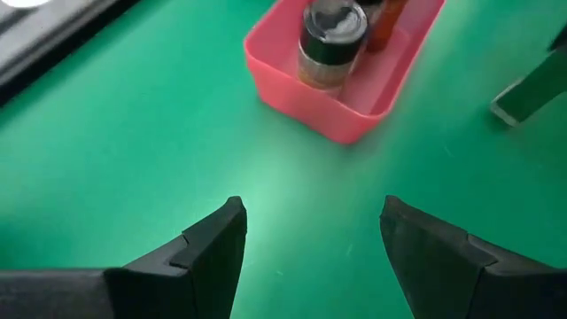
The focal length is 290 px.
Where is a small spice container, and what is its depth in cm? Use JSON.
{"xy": [335, 21], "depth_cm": 18.8}
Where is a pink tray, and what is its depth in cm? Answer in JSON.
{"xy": [343, 119], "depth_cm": 22.8}
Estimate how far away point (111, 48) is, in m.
0.300
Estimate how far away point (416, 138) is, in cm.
28.4
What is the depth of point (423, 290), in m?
0.078
